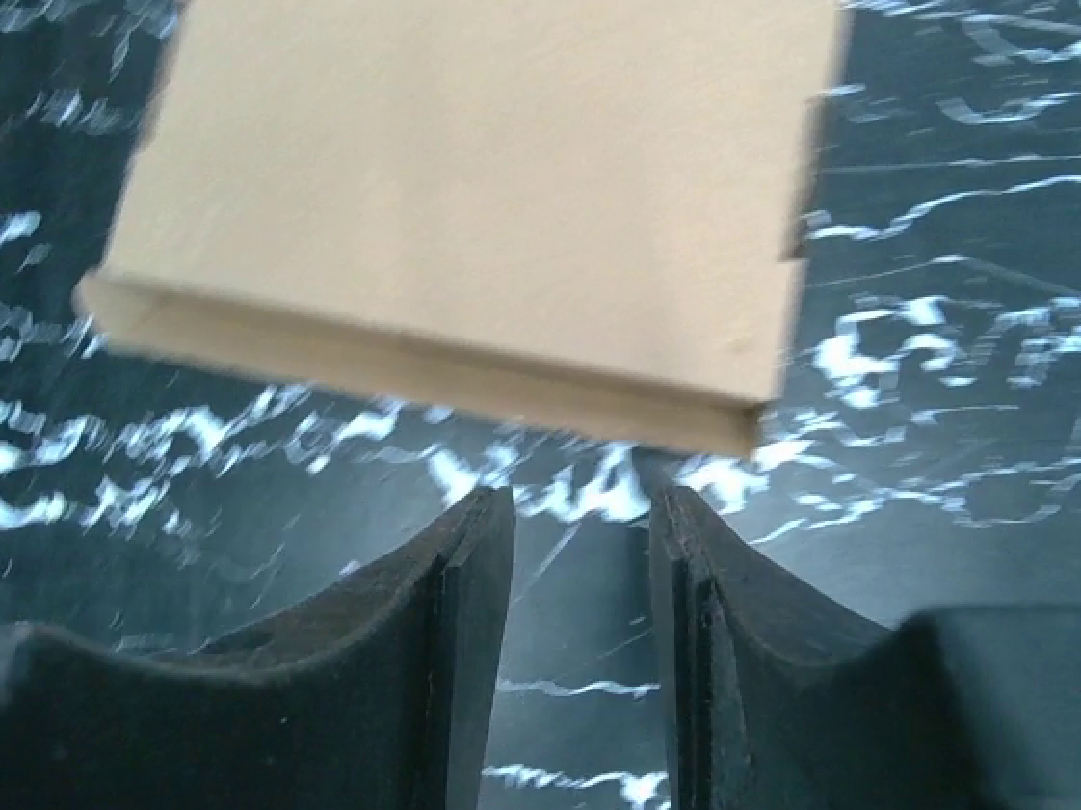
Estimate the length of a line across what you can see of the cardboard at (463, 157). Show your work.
Actual span ≈ 19.4 cm
Endpoints: (156, 102), (799, 217)
Apparent span = sqrt((799 - 156)^2 + (217 - 102)^2) = 653 px
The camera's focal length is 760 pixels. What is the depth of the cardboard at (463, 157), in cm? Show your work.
Distance = focal length * actual span / apparent span = 760 * 19.4 / 653 = 22.6 cm
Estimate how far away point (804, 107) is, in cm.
21.4
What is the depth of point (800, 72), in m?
0.22
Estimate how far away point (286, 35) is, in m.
0.23
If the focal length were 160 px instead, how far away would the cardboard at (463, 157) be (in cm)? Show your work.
Distance = focal length * actual span / apparent span = 160 * 19.4 / 653 = 4.8 cm
